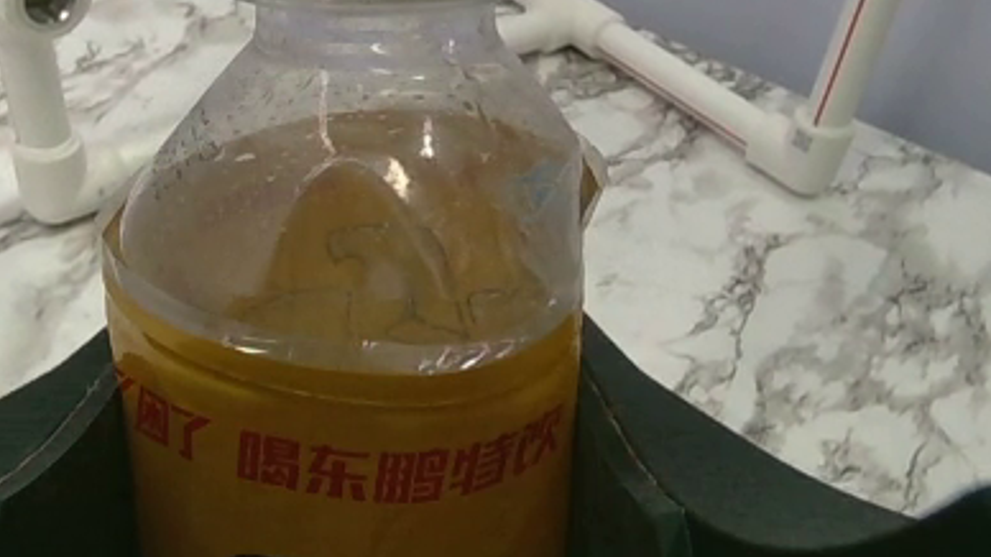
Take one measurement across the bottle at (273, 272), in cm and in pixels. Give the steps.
Actual size: about 5.0 cm
Edges: (103, 272), (583, 272)
Apparent size = 583 - 103 = 480 px
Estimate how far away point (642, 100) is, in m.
0.648
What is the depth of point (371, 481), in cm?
9.2
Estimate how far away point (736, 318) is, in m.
0.498
